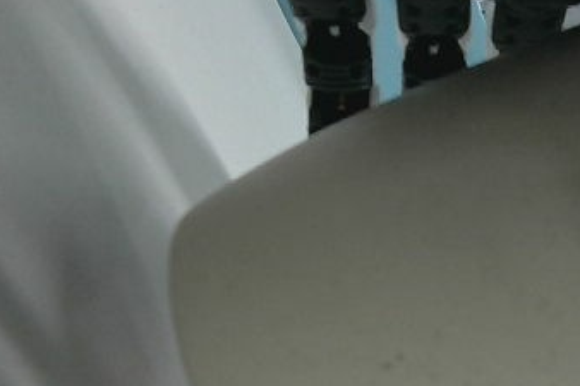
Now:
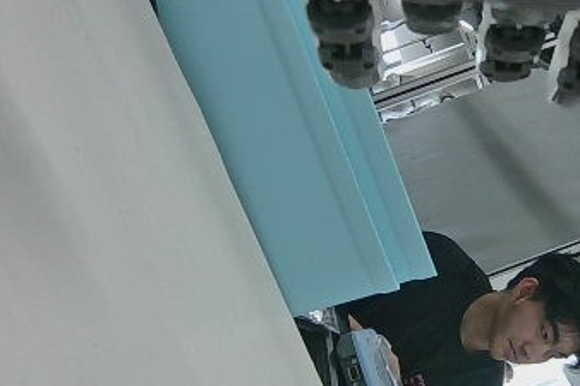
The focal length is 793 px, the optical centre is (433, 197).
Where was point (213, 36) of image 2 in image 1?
out of view
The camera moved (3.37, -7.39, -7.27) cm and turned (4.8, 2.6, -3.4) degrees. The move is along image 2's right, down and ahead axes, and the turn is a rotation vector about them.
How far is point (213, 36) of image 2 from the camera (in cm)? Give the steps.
In image 1: out of view, so can't triangulate
Depth by eye ≈ 55.7 cm
